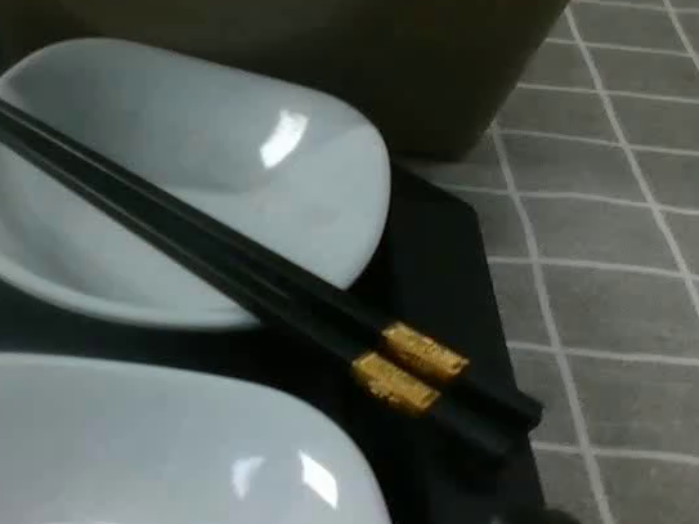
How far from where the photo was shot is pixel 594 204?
1.351ft

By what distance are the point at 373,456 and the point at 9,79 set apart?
167 mm

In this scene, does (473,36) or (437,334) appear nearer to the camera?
(437,334)

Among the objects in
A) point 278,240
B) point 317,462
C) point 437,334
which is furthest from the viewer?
point 278,240

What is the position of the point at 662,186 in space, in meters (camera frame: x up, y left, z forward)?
(0.027, -0.110, 0.429)

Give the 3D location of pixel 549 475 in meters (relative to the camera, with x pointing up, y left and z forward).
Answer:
(-0.055, -0.051, 0.306)

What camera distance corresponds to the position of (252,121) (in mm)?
371

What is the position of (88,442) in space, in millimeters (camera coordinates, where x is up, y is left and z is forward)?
(-42, 60, 264)

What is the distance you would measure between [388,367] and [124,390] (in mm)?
62

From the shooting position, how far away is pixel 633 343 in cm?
35.6

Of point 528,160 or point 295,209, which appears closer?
point 295,209

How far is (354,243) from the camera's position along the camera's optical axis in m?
0.326

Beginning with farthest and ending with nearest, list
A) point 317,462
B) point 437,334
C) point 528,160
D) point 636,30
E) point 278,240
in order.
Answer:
1. point 636,30
2. point 528,160
3. point 278,240
4. point 437,334
5. point 317,462

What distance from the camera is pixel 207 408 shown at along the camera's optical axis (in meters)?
0.267

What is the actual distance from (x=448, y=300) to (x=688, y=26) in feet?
0.913

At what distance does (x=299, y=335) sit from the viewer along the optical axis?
28.6 centimetres

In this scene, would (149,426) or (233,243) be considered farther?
(233,243)

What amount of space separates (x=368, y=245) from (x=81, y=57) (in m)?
0.116

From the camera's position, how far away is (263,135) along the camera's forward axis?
0.371m

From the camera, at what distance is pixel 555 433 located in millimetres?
319

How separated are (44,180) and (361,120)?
9.8 centimetres

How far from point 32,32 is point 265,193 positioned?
9.2cm

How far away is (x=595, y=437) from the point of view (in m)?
0.320
